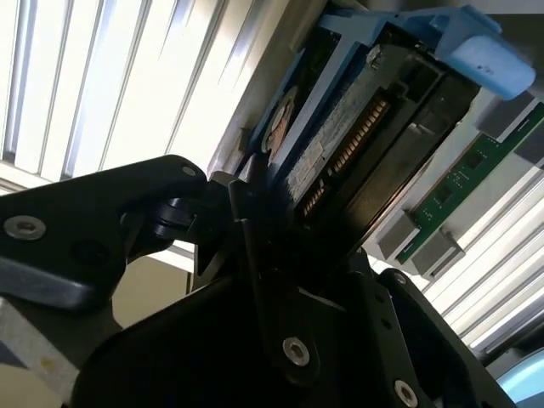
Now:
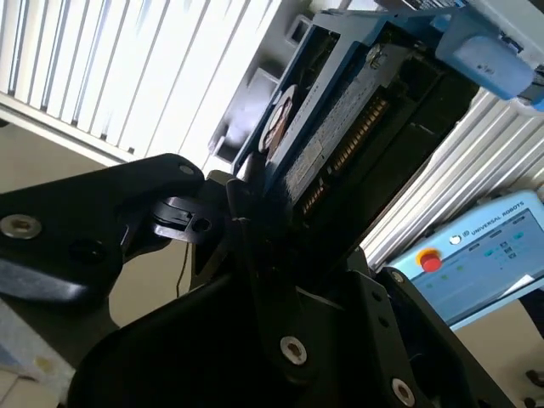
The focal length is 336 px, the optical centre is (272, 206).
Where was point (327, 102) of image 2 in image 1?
on the gripper
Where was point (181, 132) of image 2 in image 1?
[156, 143]
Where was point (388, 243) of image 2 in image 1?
[514, 317]
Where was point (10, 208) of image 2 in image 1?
on the gripper
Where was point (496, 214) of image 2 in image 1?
out of view
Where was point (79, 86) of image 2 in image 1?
out of view
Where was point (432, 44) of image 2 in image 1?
on the gripper
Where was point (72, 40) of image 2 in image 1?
out of view
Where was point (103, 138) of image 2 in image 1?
[9, 159]
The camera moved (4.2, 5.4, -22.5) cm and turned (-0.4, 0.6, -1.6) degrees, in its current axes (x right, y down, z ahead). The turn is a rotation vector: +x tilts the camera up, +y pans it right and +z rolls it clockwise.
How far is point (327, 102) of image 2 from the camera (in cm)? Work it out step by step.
Match in image 1: it moves with the camera, so can't triangulate
Estimated depth ~ 11.3 cm
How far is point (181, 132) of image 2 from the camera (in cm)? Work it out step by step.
Match in image 1: (156, 143)
Lens distortion: small
Without the rotation = (156, 143) rotated by (0.4, -0.6, 1.6) degrees = (154, 137)
Shift in x = 154 - 181 = -27 px
Pixels from centre = 154 - 272 = -118 px
Depth = (focal length * move right - pixels from centre * move ahead) / shift = (336 * 4.2 - (-118) * (-22.5)) / (-27) = (1411.2 - 2655) / (-27) = -1243.8 / (-27) = 46.1 cm
